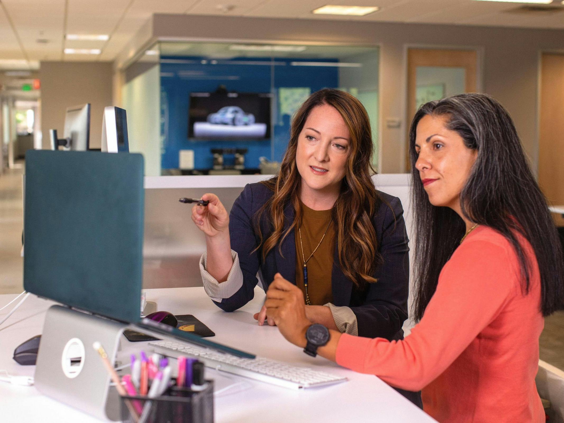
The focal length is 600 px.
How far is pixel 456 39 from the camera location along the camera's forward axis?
7840 millimetres

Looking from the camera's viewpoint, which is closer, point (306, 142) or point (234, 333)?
point (234, 333)

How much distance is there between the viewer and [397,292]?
1776 millimetres

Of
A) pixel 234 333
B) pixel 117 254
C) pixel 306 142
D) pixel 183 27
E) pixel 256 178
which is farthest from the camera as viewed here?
pixel 183 27

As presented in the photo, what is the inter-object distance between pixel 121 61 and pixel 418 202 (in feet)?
37.0

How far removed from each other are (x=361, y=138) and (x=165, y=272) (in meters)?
1.44

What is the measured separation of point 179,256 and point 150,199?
0.31 metres

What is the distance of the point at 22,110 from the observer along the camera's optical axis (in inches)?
1201

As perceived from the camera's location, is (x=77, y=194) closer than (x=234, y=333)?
Yes

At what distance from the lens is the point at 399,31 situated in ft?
25.4

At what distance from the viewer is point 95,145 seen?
12719 mm

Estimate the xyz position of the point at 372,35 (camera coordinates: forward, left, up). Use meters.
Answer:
(7.66, -1.17, 2.26)

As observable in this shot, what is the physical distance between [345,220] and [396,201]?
20 cm

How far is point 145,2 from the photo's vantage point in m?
6.68

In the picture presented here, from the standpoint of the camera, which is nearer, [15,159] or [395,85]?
[395,85]

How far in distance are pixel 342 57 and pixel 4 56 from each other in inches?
322

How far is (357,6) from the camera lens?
671 centimetres

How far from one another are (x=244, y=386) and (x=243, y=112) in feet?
22.6

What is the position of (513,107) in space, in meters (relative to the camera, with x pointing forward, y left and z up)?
(8.05, -3.12, 1.40)

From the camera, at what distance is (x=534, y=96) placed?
26.6 ft

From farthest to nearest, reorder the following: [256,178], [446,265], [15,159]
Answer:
[15,159]
[256,178]
[446,265]

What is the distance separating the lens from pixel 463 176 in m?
1.25

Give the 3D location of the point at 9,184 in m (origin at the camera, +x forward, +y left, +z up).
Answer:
(14.89, 6.78, 0.68)
